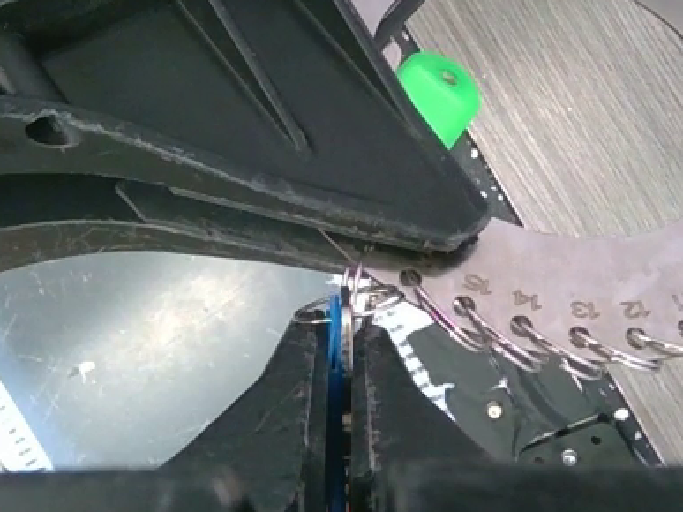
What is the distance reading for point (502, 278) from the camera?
15.0cm

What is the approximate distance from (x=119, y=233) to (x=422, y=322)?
1.176 ft

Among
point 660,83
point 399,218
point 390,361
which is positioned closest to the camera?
point 390,361

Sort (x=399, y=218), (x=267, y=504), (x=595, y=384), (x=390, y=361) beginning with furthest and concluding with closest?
(x=595, y=384)
(x=399, y=218)
(x=390, y=361)
(x=267, y=504)

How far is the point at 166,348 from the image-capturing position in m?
0.59

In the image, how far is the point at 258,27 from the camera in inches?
6.11

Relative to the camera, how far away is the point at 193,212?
6.32 inches

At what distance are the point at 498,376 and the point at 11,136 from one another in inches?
16.10

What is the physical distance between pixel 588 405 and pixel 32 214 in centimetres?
40.2

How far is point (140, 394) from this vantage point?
0.62m

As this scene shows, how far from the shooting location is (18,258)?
0.561ft

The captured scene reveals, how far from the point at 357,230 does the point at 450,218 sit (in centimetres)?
1.8

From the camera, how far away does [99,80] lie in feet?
0.47

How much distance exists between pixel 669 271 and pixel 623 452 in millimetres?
356

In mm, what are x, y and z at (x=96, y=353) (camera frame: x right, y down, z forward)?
(-197, 78, 621)

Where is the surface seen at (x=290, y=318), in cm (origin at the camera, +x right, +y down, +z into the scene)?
(-3.6, 4.4, 54.5)

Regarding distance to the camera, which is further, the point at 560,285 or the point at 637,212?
the point at 637,212

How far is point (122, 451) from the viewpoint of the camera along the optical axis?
642 millimetres

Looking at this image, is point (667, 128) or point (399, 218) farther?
point (667, 128)

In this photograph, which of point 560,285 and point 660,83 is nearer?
point 560,285

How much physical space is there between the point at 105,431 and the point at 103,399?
0.098 feet

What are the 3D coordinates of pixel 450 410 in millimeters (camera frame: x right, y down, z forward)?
(74, 103, 513)

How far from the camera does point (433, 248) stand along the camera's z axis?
147 mm
